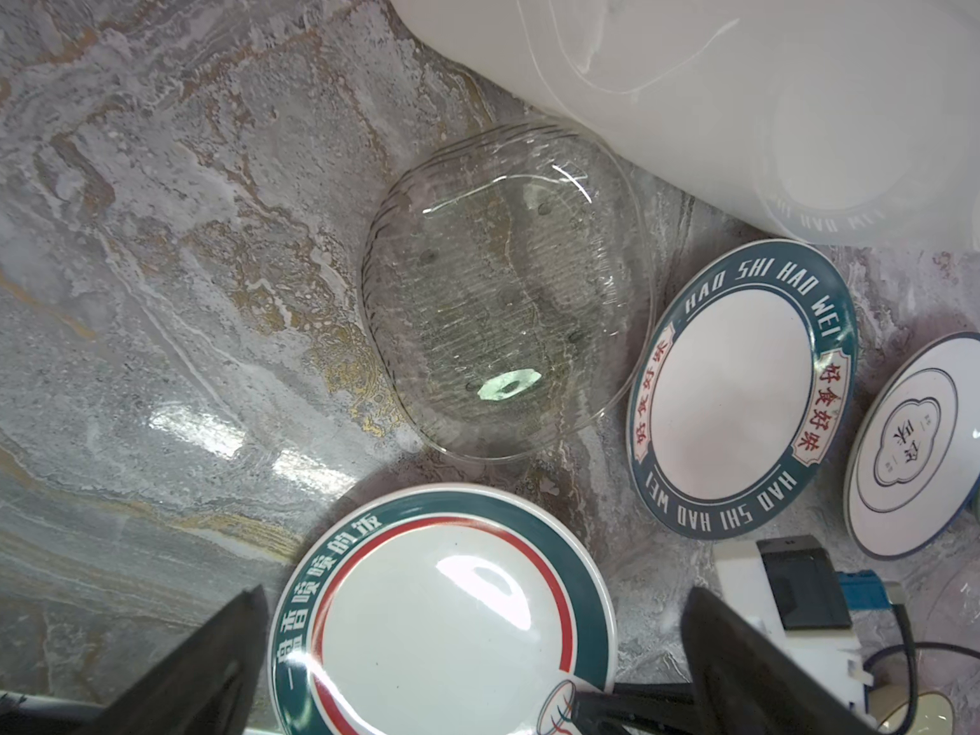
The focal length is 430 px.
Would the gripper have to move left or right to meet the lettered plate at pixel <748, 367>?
right

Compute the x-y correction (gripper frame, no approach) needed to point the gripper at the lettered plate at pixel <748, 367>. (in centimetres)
right: 18.2 cm, down: 3.8 cm

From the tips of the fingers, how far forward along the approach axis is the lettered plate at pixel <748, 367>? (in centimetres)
18.6 cm

